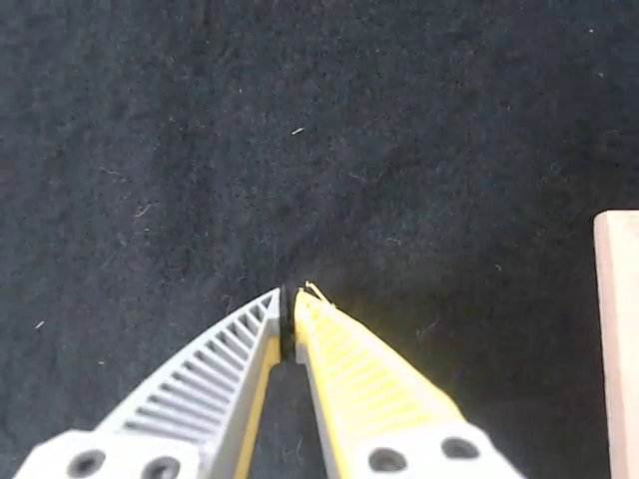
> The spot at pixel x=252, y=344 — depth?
10.7 cm.
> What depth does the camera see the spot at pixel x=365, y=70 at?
16.4 cm.
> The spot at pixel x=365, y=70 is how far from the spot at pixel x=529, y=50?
5.8 cm.
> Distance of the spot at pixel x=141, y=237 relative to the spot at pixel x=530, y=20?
15.8 cm.
